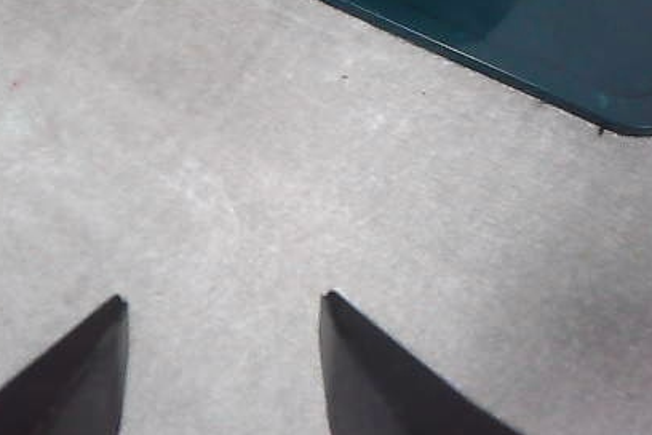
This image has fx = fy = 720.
Determine the lateral and vertical displacement of the end effector required to align it with the dark tray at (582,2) in the tool frame. (in mm)
right by 149 mm; up by 19 mm

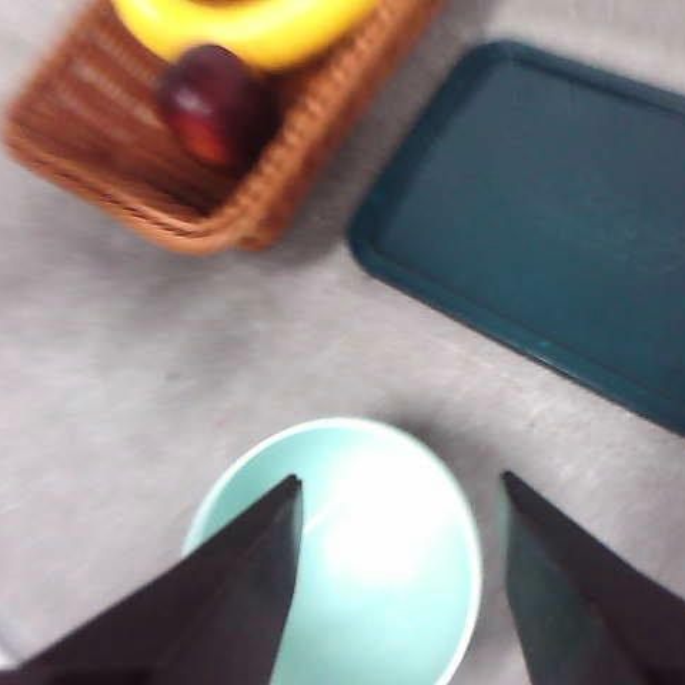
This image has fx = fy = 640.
Determine the lateral and vertical displacement of the end effector required to align it with the plum in the tool frame. (in mm)
left by 94 mm; up by 64 mm

